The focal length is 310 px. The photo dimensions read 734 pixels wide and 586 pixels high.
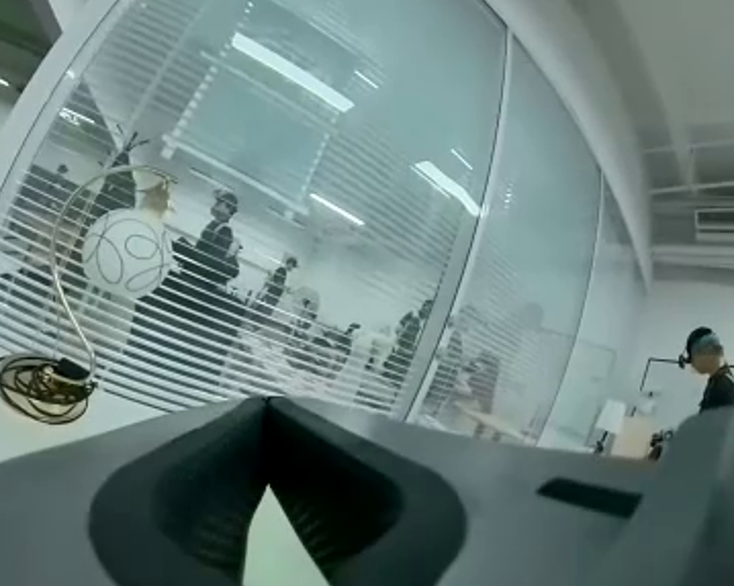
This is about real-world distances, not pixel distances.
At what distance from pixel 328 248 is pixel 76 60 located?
629 millimetres

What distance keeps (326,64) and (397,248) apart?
0.466m

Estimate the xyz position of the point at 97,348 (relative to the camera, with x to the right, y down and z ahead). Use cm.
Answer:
(-45.6, 11.5, 40.3)

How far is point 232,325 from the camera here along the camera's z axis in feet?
1.835

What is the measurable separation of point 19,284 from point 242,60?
0.617m

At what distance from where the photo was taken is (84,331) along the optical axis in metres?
0.386

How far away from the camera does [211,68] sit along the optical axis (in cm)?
44.6

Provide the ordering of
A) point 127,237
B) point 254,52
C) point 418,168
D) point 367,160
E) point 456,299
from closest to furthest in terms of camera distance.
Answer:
point 127,237
point 254,52
point 367,160
point 418,168
point 456,299

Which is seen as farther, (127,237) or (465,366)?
(465,366)

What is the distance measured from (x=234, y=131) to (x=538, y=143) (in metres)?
1.163

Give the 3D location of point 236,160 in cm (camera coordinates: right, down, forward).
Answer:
(-23.8, -25.4, 51.2)

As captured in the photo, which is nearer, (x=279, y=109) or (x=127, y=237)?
(x=127, y=237)

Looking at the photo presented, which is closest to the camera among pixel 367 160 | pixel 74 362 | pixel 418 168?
pixel 74 362

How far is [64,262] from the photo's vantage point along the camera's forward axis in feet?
1.142

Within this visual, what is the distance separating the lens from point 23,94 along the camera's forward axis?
0.759ft

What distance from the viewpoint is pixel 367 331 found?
2.493 ft

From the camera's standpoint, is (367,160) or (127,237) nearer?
(127,237)

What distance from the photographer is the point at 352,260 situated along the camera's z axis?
0.702m

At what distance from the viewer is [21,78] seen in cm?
197.0

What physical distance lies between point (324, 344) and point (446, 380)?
0.427 metres

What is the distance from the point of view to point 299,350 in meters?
0.659

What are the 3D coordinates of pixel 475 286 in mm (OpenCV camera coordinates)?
(319, -14, 945)

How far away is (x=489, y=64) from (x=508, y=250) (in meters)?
0.635
